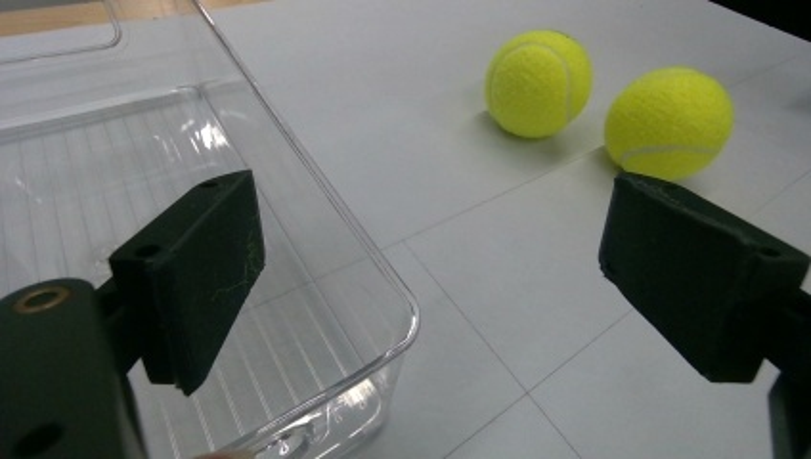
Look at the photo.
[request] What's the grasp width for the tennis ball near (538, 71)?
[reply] It measures about 6.1cm.
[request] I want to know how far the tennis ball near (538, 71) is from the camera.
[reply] Somewhere near 23.9cm.
